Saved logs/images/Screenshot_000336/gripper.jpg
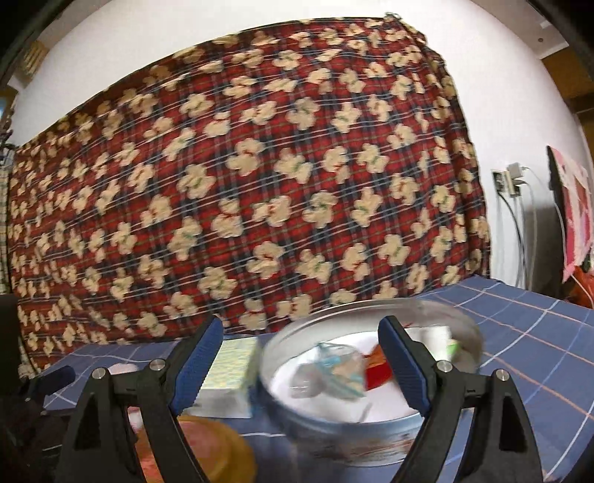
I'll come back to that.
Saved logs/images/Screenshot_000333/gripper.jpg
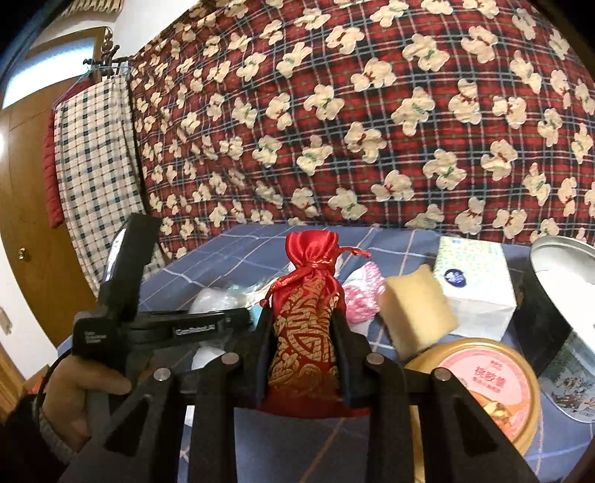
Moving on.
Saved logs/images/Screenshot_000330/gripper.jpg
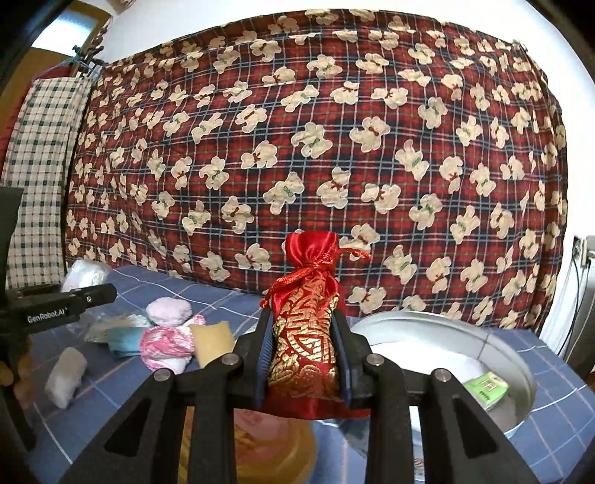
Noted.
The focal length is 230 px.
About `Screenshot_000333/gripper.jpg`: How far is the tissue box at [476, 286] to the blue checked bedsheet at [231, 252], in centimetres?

41.9

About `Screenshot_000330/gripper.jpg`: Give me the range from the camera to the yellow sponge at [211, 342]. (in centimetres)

19.9

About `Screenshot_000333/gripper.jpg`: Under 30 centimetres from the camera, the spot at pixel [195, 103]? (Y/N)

N

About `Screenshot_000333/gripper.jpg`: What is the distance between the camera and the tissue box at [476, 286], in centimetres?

16.3

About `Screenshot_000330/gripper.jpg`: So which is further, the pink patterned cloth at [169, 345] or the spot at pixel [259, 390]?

pink patterned cloth at [169, 345]

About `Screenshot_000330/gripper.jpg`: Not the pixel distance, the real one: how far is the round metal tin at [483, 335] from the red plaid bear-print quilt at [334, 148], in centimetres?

41.6

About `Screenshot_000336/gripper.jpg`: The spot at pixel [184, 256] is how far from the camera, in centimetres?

41.6

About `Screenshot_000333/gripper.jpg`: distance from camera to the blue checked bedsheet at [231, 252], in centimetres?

45.1

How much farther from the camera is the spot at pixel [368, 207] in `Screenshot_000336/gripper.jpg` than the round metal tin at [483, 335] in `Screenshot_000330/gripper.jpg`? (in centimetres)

21.1

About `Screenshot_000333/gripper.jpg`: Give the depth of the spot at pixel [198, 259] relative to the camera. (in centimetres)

45.3

